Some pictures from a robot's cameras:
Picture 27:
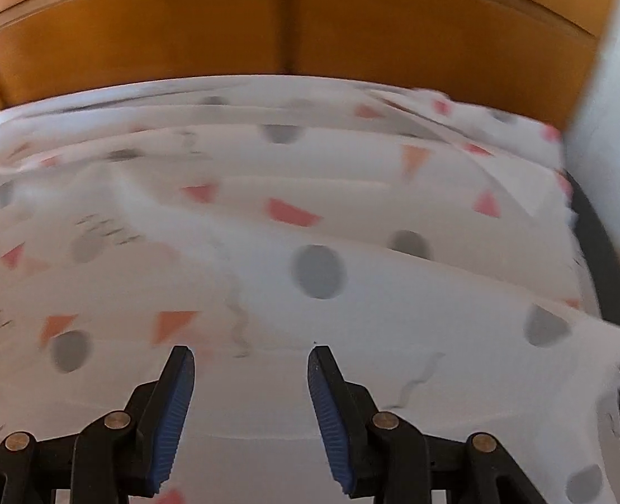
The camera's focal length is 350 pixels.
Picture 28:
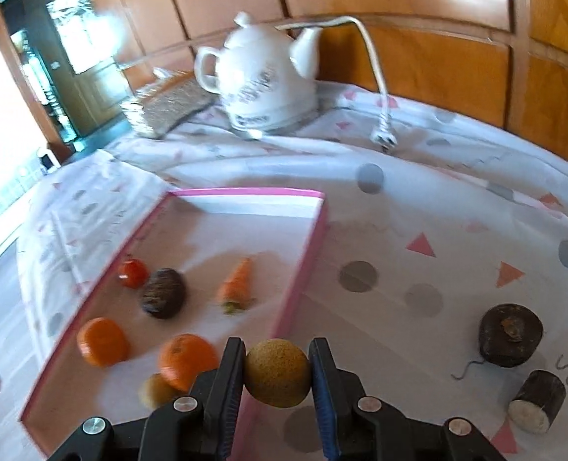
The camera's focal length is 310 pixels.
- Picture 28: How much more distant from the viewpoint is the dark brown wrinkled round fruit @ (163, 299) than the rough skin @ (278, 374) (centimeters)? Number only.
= 12.9
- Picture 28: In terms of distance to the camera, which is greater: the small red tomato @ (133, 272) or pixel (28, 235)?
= pixel (28, 235)
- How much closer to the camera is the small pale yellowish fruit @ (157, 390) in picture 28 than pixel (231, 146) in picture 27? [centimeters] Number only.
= 7.6
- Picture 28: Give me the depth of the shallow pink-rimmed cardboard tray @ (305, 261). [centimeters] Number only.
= 22.5
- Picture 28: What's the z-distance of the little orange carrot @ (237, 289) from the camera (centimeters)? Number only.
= 22.3
